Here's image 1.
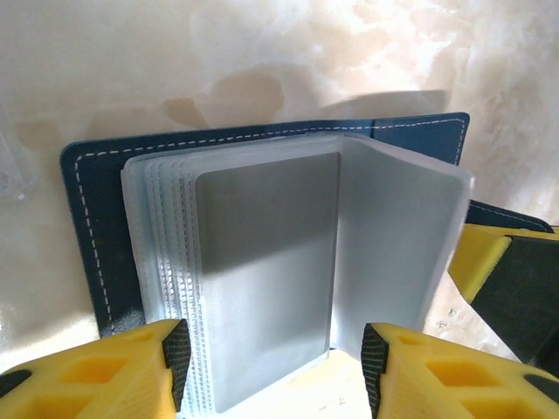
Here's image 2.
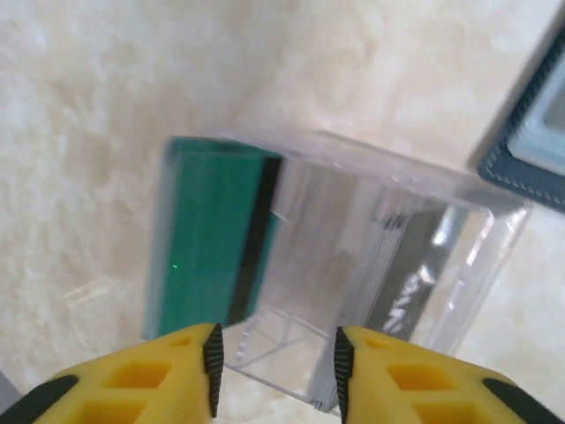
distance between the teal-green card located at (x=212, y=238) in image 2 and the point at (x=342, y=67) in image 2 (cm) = 9.8
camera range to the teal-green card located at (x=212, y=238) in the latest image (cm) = 13.6
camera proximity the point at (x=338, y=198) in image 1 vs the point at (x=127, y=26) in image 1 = point at (x=127, y=26) in image 1
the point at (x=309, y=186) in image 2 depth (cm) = 18.0
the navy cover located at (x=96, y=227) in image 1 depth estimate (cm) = 9.3
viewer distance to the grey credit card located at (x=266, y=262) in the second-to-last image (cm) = 11.3
